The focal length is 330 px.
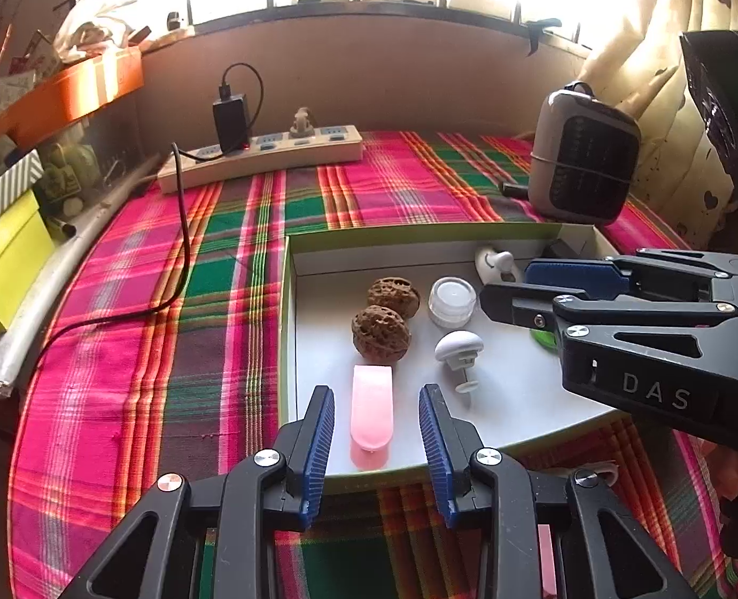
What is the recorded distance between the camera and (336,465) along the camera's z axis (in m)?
0.135

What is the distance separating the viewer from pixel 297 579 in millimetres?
98

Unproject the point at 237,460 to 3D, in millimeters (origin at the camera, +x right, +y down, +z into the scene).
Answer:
(-63, 77, 135)

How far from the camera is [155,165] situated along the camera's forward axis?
43.9 centimetres

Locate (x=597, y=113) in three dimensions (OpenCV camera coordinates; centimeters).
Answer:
(20.1, -16.8, 20.5)

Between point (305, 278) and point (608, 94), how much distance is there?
61.8 centimetres

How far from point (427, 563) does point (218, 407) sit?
12.8 centimetres

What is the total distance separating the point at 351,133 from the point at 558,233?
0.272m

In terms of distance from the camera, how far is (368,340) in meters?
0.159

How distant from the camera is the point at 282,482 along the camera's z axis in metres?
0.073

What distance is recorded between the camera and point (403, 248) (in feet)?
0.705

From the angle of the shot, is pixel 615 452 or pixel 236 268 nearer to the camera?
pixel 615 452

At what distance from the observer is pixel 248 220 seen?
0.901ft

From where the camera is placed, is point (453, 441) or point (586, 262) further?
point (586, 262)

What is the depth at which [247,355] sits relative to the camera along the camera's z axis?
17.9 centimetres

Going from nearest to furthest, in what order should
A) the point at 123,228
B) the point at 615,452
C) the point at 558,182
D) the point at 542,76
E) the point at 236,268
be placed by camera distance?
the point at 615,452 < the point at 236,268 < the point at 558,182 < the point at 123,228 < the point at 542,76

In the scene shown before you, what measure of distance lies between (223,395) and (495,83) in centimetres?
59.6

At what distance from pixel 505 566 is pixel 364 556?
0.307ft

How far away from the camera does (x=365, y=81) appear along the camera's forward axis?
44.8cm

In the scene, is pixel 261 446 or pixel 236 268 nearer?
pixel 261 446

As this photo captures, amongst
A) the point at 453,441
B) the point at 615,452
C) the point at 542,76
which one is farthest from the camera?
the point at 542,76

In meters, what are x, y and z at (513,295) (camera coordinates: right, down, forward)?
(0.061, -0.002, 0.131)

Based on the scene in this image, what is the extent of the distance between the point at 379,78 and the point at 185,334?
0.478 metres
